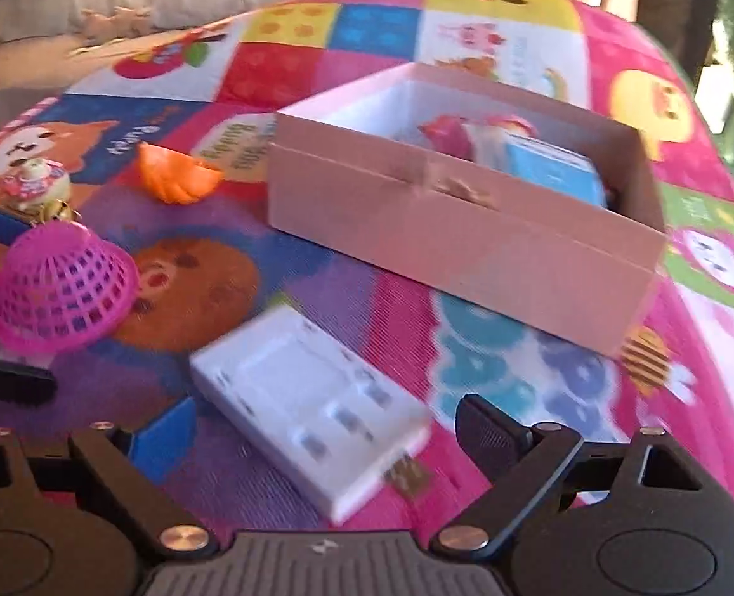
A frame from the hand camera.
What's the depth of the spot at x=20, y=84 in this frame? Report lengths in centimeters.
Around 89.0 cm.
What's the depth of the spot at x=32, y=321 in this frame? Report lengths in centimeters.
Around 17.4 cm.
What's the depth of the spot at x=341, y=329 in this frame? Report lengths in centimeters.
Around 21.1 cm.
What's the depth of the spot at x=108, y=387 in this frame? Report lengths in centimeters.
Around 16.8 cm.
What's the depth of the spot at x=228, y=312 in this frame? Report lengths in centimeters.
Around 21.1 cm.
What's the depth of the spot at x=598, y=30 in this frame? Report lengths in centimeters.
Around 48.0 cm.
